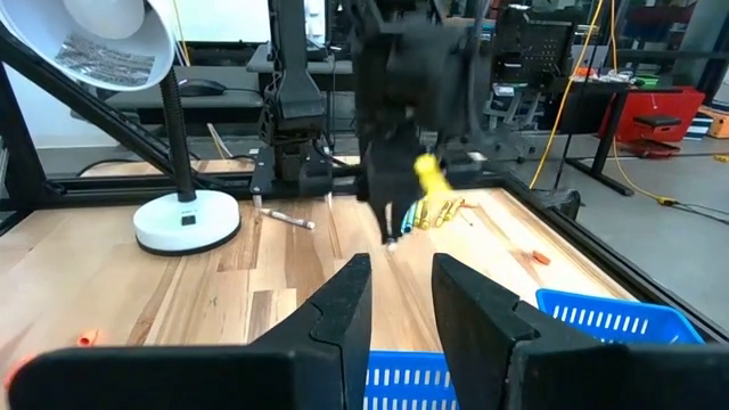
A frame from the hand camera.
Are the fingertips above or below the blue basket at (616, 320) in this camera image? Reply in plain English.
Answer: The fingertips appear above the blue basket at (616, 320) in the camera image.
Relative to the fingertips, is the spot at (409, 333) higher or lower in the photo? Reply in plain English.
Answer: The spot at (409, 333) is lower in the photo.
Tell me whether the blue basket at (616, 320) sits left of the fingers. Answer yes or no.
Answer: No
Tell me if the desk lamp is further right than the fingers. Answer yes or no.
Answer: No
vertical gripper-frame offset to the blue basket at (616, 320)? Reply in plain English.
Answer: Jog 14.0 cm down.
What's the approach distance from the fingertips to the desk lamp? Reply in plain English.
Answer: 28.4 cm forward.
